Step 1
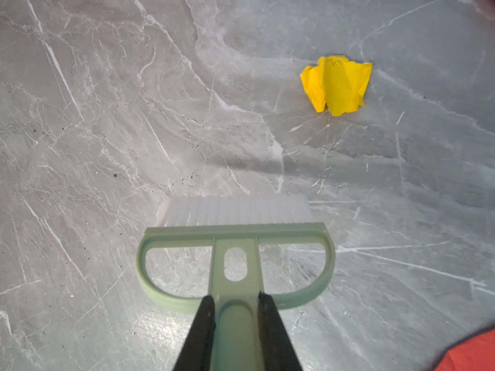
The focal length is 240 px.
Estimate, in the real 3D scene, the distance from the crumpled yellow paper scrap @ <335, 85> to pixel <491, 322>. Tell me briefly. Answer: roughly 19.7 cm
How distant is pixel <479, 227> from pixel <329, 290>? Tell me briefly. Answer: 11.8 cm
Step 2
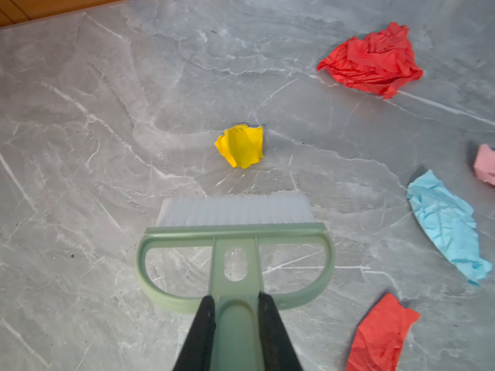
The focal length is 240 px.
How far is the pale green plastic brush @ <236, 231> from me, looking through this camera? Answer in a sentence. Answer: That's 11.5 cm.
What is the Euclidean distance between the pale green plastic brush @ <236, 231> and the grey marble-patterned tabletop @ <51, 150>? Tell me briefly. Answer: 34.6 cm or so.
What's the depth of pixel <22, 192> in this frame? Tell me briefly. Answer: Around 31.1 cm.
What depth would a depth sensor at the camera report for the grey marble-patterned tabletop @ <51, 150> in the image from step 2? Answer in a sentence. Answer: That's 32.2 cm.
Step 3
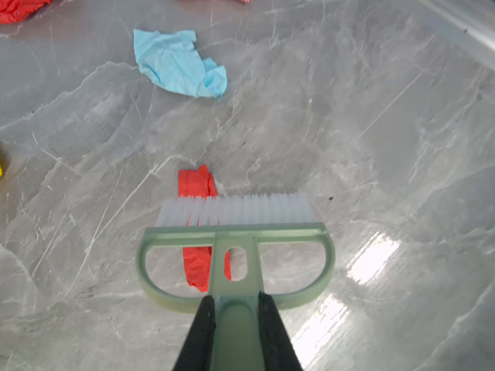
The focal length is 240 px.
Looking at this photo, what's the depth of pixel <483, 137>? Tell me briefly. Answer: Close to 18.0 cm.
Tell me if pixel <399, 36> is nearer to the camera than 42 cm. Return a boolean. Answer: true
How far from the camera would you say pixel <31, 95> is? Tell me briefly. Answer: Somewhere near 22.0 cm.
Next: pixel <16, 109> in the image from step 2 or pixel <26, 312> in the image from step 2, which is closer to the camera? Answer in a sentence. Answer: The closer one is pixel <26, 312> in the image from step 2.
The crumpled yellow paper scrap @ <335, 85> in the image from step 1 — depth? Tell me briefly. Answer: 20.5 cm or so.
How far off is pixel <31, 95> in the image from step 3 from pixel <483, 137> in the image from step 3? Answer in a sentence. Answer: They're about 38.6 cm apart.
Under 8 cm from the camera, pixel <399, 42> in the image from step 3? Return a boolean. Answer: false
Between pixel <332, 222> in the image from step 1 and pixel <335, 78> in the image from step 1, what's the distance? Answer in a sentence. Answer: It comes to 11.5 cm.
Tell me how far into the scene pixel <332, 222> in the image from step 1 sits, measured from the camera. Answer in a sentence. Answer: It's 20.8 cm away.
